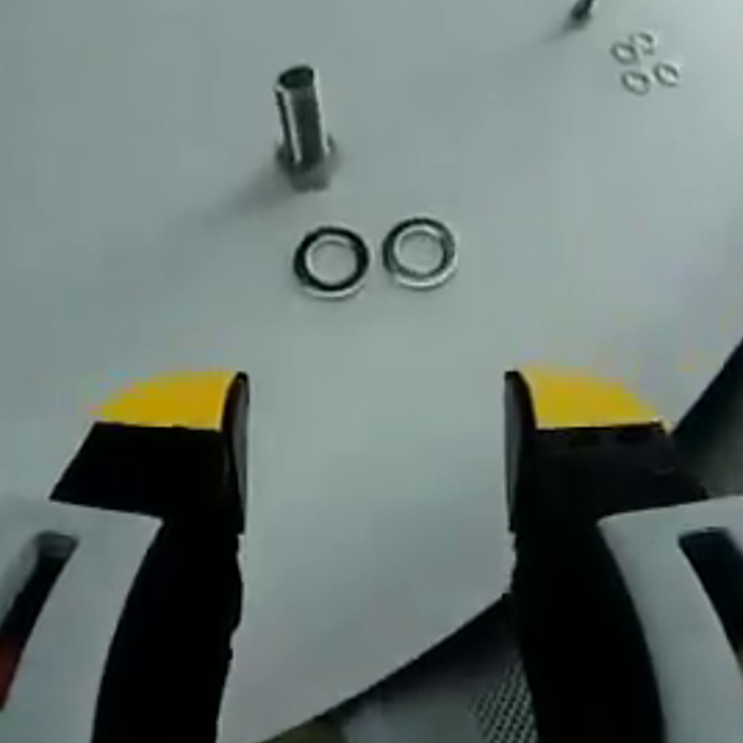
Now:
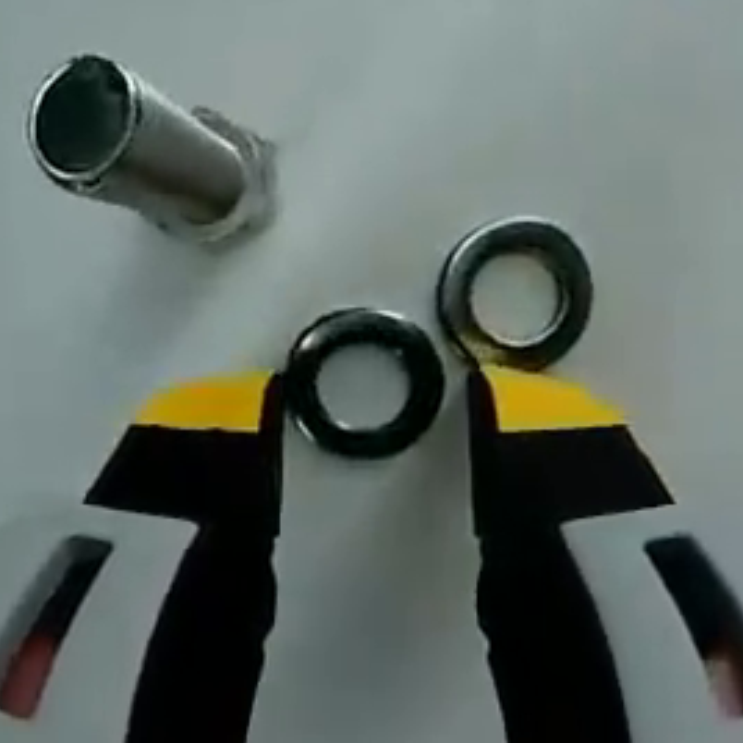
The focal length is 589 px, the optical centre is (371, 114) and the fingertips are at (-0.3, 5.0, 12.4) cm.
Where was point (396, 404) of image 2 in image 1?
[344, 275]
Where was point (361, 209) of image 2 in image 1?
[367, 193]
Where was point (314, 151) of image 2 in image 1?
[357, 166]
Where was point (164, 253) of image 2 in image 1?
[270, 181]
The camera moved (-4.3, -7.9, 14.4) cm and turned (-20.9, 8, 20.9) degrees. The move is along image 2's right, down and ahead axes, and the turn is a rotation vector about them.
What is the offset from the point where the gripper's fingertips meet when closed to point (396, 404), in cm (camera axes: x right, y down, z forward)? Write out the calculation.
Match in image 1: (344, 275)
Lens distortion: noticeable, but triangulation still works here
Corrected for the turn = (344, 275) rotated by (20.9, -8, -20.9) degrees = (283, 75)
Parallax in y = 75 - 404 = -329 px
Pixels from centre = 75 - 114 = -39 px
Depth = (focal length * move down - pixels from centre * move ahead) / parallax = (589 * (-7.9) - (-39) * 14.4) / (-329) = (-4653.1 - (-561.6)) / (-329) = -4091.5 / (-329) = 12.4 cm
Right of the camera ≈ 0.6 cm
Down from the camera ≈ 6.7 cm
Offset = (right, down, depth) - fingertips = (0.6, 6.7, 12.4) - (-0.3, 5.0, 12.4) = (0.9, 1.7, 0.0) cm
Would closing now pinch that exact spot? maybe
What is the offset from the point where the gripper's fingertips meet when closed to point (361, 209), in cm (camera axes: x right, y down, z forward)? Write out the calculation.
Match in image 1: (367, 193)
Lens distortion: small
Corrected for the turn = (367, 193) rotated by (20.9, -8, -20.9) degrees = (274, -9)
Parallax in y = -9 - 209 = -218 px
Pixels from centre = -9 - 114 = -123 px
Depth = (focal length * move down - pixels from centre * move ahead) / parallax = (589 * (-7.9) - (-123) * 14.4) / (-218) = (-4653.1 - (-1771.2)) / (-218) = -2881.9 / (-218) = 13.2 cm
Right of the camera = (x - centre x) * depth / focal length = (361 - 371) * 13.2 / 589 = -0.2 cm
Down from the camera = (y - centre y) * depth / focal length = (209 - 114) * 13.2 / 589 = 2.1 cm
Offset = (right, down, depth) - fingertips = (-0.2, 2.1, 13.2) - (-0.3, 5.0, 12.4) = (0.1, -2.9, 0.8) cm
Would closing now pinch that exact spot? no
